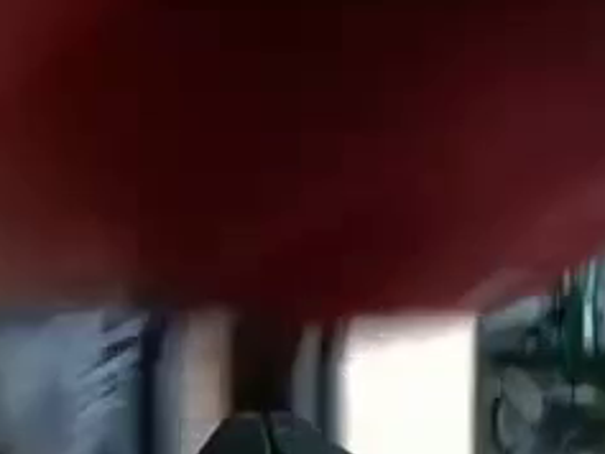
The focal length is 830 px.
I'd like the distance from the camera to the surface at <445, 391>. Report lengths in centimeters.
Maybe 26.7 centimeters.

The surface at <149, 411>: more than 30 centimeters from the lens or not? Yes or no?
no

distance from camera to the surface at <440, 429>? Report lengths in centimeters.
About 26.3 centimeters.

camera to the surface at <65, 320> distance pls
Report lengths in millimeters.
About 142 millimeters.

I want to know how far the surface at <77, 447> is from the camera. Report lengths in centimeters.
It's 14.5 centimeters away.

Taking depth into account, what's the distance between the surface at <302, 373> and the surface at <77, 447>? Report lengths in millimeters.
approx 60 millimeters

